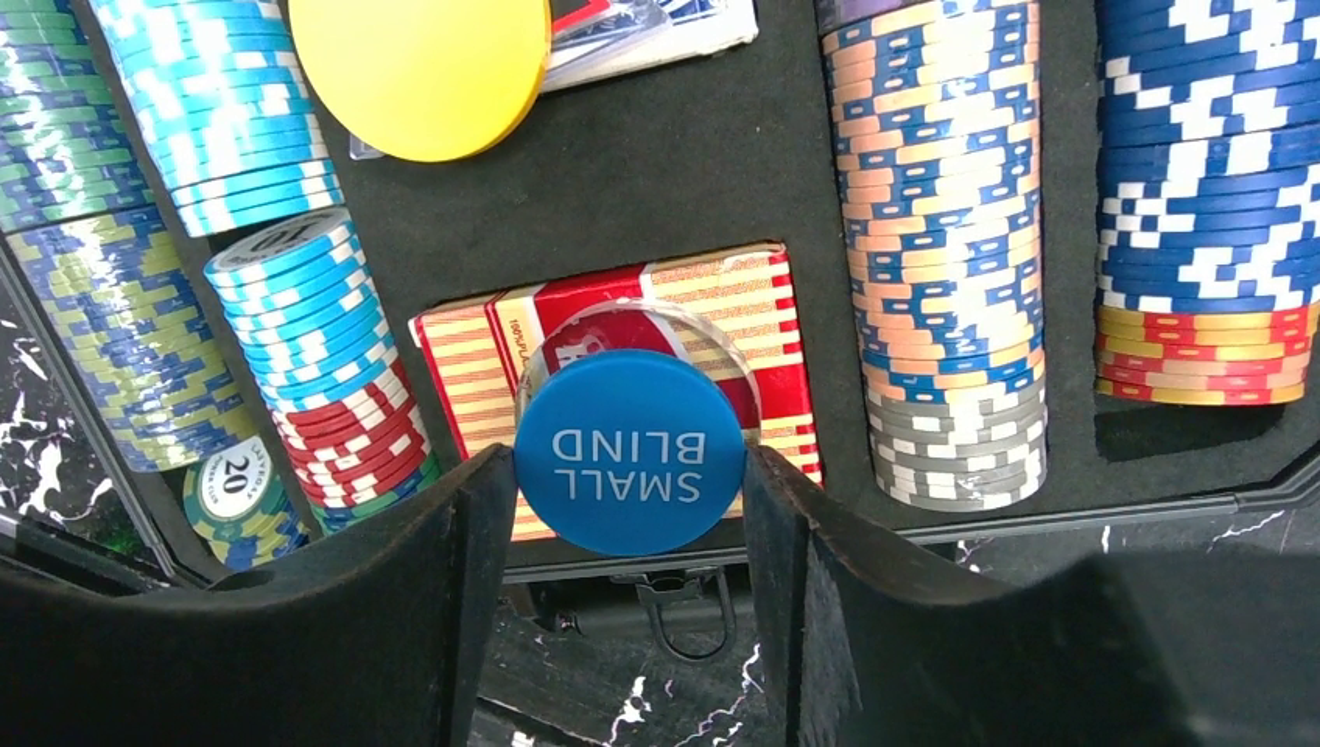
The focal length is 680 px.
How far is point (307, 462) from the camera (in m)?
0.17
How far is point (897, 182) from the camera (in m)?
0.13
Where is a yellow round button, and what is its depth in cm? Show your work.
Location: (424, 69)
Edge pixels: (310, 80), (540, 80)
Apparent span = 540 - 310 = 230 px
Actual span ~ 4.5 cm
Depth = focal length * actual span / apparent span = 680 * 4.5 / 230 = 13.3 cm
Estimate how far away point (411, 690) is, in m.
0.09
